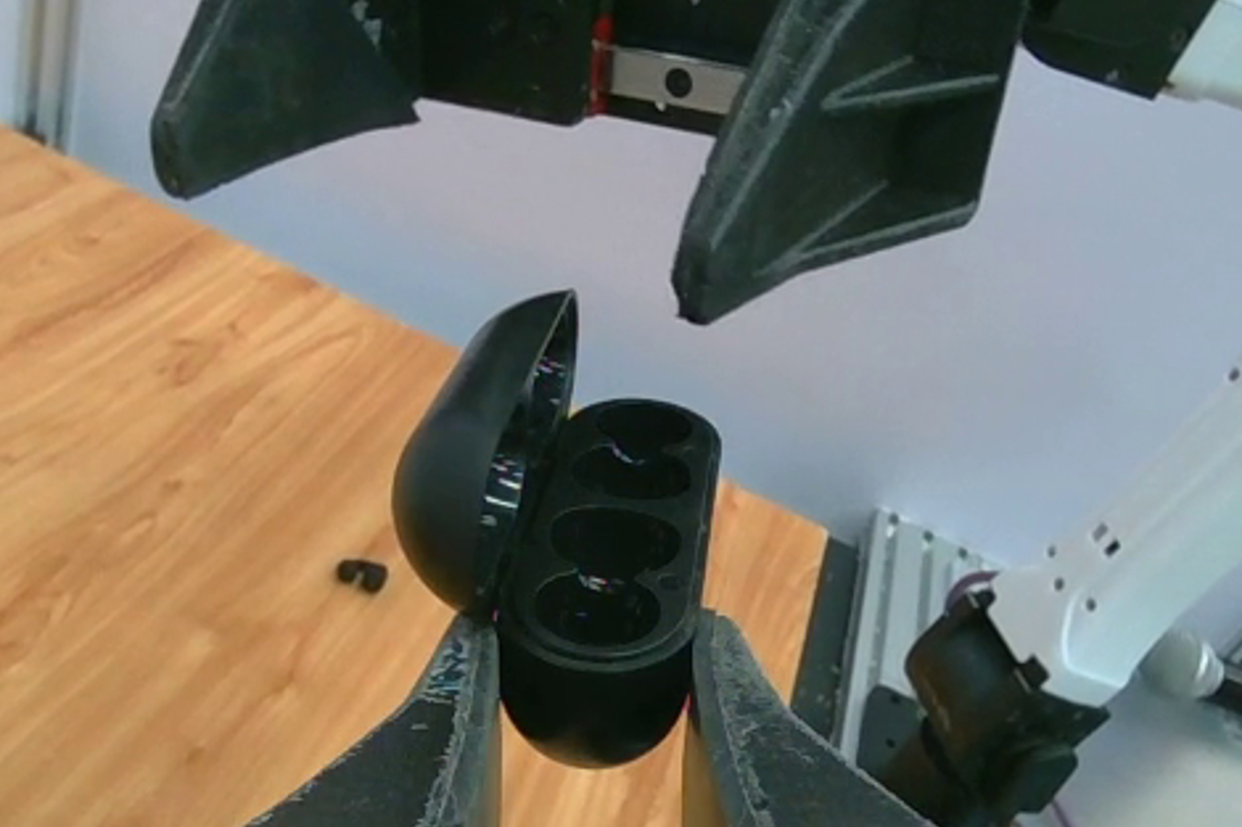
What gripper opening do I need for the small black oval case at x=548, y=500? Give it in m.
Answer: 0.041
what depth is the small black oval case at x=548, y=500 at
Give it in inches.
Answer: 5.7
